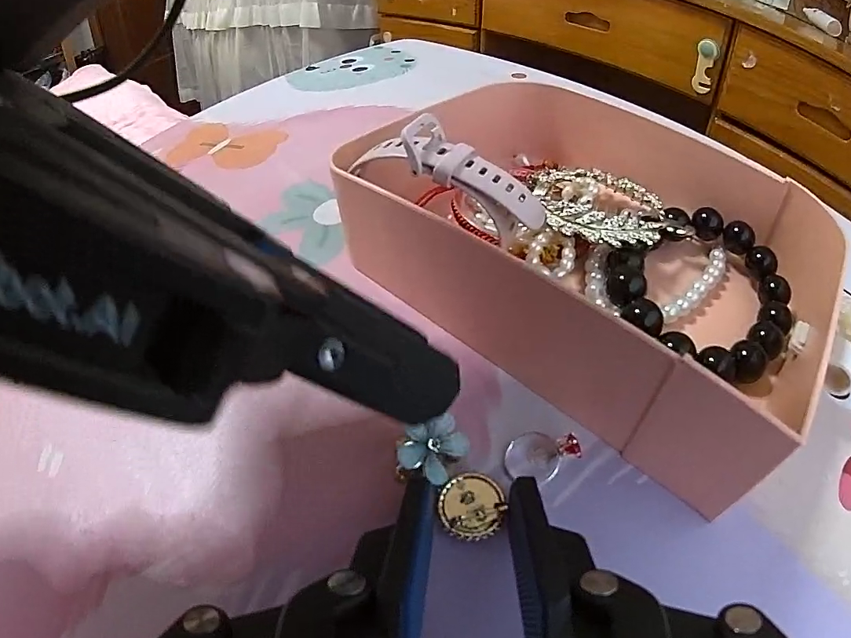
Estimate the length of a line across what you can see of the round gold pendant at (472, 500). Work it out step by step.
Actual size ≈ 1.8 cm
Opposite edges: (462, 538), (480, 474)
Apparent size = √((480 − 462)² + (538 − 474)²) = 66 px
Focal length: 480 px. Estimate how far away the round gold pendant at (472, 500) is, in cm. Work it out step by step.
Depth = focal length × actual size / apparent size = 480 × 1.8 / 66 = 13.1 cm
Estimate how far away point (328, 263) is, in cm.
19.1
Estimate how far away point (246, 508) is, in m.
0.127
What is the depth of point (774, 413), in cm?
12.8
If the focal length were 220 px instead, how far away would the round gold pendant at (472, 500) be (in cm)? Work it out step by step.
Depth = focal length × actual size / apparent size = 220 × 1.8 / 66 = 6.0 cm
